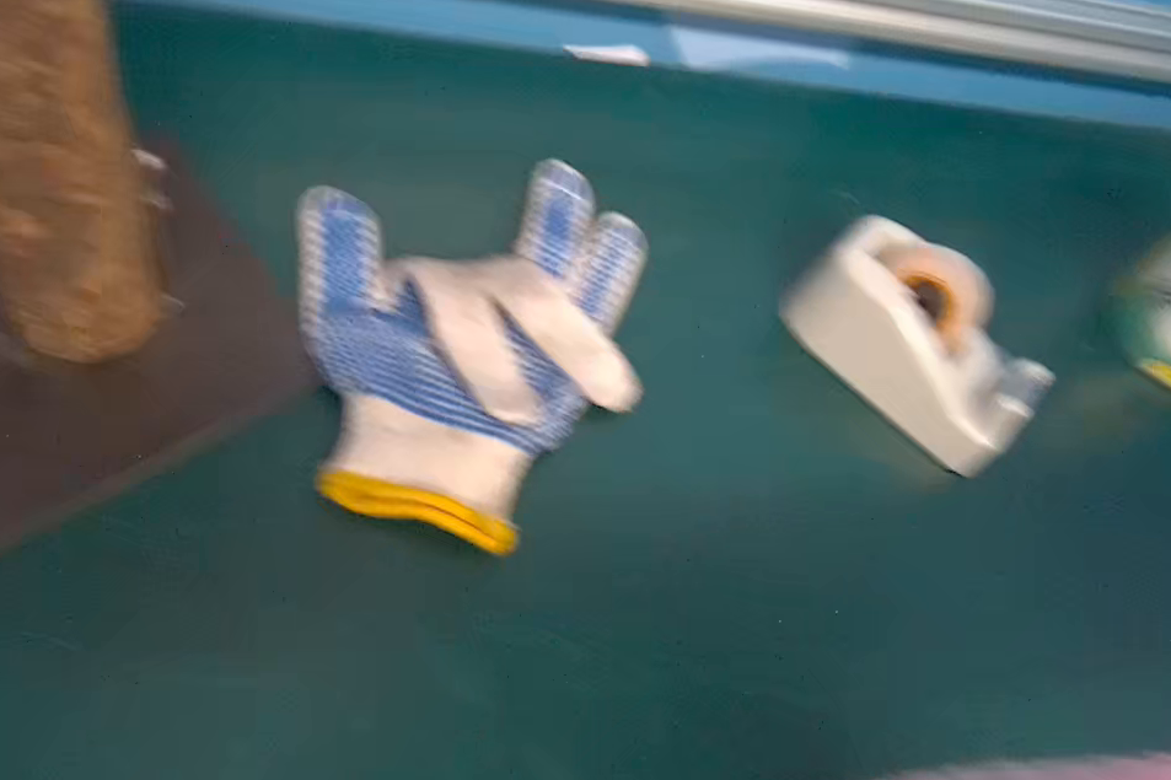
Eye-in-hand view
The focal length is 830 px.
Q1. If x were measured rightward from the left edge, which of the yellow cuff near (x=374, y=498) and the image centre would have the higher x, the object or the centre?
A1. the centre

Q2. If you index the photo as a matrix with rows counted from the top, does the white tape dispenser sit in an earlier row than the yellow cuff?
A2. yes

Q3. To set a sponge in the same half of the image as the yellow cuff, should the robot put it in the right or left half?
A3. left

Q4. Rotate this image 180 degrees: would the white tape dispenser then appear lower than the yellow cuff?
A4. yes

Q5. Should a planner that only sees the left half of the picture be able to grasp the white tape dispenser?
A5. no

